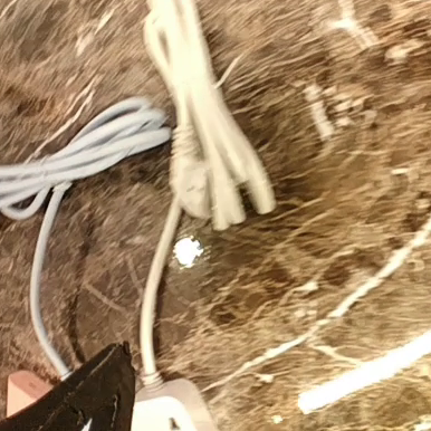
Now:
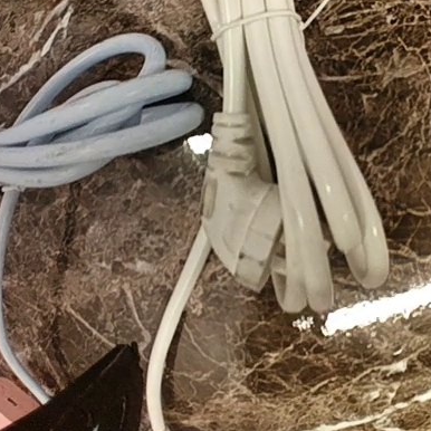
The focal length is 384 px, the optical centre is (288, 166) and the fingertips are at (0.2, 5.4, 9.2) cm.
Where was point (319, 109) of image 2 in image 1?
[226, 117]
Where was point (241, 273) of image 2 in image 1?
[191, 199]
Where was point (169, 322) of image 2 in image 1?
[155, 271]
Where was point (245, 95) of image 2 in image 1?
[190, 116]
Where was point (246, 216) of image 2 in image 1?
[193, 170]
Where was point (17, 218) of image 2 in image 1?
[54, 222]
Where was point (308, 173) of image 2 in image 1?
[221, 147]
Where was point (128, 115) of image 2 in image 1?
[134, 130]
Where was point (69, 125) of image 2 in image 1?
[103, 137]
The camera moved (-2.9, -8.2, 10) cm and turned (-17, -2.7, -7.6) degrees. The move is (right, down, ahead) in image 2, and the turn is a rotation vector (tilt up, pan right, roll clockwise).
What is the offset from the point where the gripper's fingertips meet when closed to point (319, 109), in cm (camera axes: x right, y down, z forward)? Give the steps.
Same point in image 1: (226, 117)
Lens distortion: small
Without the rotation = (226, 117) rotated by (17, 2.7, 7.6) degrees = (255, -14)
Shift in y = -14 - 109 = -123 px
Pixels from centre = -14 - 166 = -180 px
Depth = (focal length * move down - pixels from centre * move ahead) / shift = (384 * (-8.2) - (-180) * 10) / (-123) = (-3148.8 - (-1800)) / (-123) = -1348.8 / (-123) = 11.0 cm
Right of the camera = (x - centre x) * depth / focal length = (319 - 288) * 11.0 / 384 = 0.9 cm
Down from the camera = (y - centre y) * depth / focal length = (109 - 166) * 11.0 / 384 = -1.6 cm
Offset = (right, down, depth) - fingertips = (0.9, -1.6, 11.0) - (0.2, 5.4, 9.2) = (0.7, -7.0, 1.8) cm
Is that point where the fingertips would close? no
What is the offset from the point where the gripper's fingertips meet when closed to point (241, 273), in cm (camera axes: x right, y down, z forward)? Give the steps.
Same point in image 1: (191, 199)
Lens distortion: small
Without the rotation = (191, 199) rotated by (17, 2.7, 7.6) degrees = (212, 72)
Shift in y = 72 - 273 = -201 px
Pixels from centre = 72 - 166 = -94 px
Depth = (focal length * move down - pixels from centre * move ahead) / shift = (384 * (-8.2) - (-94) * 10) / (-201) = (-3148.8 - (-940)) / (-201) = -2208.8 / (-201) = 11.0 cm
Right of the camera = (x - centre x) * depth / focal length = (241 - 288) * 11.0 / 384 = -1.3 cm
Down from the camera = (y - centre y) * depth / focal length = (273 - 166) * 11.0 / 384 = 3.1 cm
Offset = (right, down, depth) - fingertips = (-1.3, 3.1, 11.0) - (0.2, 5.4, 9.2) = (-1.5, -2.3, 1.8) cm
Is that point where the fingertips would close? no
